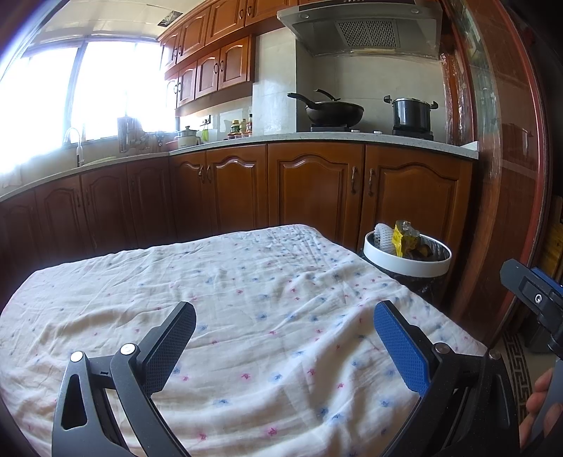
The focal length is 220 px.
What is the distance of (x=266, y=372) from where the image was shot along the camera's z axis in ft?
0.62

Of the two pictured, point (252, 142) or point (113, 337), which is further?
point (252, 142)

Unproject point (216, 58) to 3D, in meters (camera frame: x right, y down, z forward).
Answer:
(-0.492, -1.308, 1.188)

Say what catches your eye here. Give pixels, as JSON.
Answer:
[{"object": "white foam net sleeve", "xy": [381, 235]}]

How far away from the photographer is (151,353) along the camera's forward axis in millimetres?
63

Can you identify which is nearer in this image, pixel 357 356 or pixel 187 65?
pixel 357 356

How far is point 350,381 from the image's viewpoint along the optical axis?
6.29 inches

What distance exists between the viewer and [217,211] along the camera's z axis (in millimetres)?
1295

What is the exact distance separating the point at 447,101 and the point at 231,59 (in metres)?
1.44

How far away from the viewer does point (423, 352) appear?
0.208ft

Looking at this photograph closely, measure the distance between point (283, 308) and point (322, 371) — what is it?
0.425 feet

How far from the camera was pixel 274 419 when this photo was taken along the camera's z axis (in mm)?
139

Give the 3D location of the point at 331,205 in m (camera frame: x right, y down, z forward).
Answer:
(0.206, -0.141, 0.956)

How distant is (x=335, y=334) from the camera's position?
21.5 centimetres

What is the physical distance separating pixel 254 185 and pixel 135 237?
81.6cm

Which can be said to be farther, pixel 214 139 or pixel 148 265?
pixel 214 139

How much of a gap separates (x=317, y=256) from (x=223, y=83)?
1416mm

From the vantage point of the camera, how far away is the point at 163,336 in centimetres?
7.4
